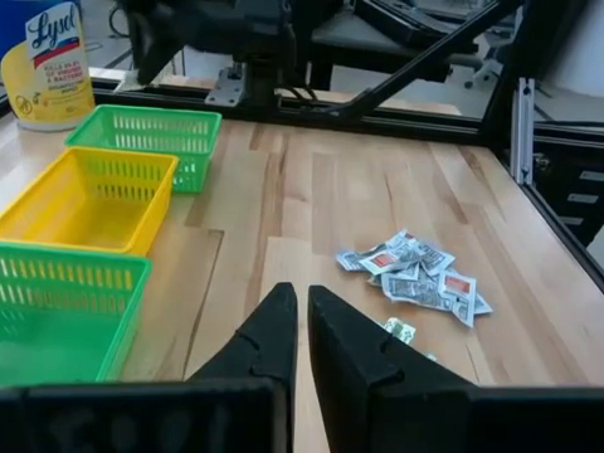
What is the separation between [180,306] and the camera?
12.63 inches

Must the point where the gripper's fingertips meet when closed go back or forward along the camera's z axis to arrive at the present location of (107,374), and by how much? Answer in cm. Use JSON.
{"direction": "forward", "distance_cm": 9.7}

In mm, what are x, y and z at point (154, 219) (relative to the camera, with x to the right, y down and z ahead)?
(-132, -6, 354)

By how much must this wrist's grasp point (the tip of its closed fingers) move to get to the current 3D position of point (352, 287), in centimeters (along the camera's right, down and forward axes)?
(4.3, 3.4, 25.5)

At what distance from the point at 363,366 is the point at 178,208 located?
39.1 centimetres

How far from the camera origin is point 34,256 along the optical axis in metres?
0.270

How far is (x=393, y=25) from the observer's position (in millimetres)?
916

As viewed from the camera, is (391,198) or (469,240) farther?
(391,198)

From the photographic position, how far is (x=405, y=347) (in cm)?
7.2

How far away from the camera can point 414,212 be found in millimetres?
477

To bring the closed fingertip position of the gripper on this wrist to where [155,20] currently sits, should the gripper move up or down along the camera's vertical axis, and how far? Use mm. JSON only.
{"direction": "up", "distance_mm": 195}

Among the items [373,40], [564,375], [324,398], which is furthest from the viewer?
[373,40]

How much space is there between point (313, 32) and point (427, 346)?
0.789 meters

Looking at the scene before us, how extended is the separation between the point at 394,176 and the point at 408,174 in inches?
0.93

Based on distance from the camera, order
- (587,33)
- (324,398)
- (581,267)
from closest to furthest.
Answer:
(324,398) < (581,267) < (587,33)

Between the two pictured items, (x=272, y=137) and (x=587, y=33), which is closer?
(x=272, y=137)

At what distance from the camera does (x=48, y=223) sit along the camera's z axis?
34.8 cm

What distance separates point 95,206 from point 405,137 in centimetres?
45.9

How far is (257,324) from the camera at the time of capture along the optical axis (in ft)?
0.260

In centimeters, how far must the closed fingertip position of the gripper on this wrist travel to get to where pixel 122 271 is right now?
20.9

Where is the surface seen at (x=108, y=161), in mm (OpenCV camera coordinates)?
(-195, -65, 395)

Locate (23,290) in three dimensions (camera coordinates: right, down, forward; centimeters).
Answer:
(-20.6, 4.7, 28.2)

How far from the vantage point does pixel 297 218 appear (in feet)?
1.441

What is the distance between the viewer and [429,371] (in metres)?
0.063

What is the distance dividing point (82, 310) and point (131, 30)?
25.2 cm

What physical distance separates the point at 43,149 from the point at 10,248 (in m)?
0.283

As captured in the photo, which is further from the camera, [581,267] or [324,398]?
[581,267]
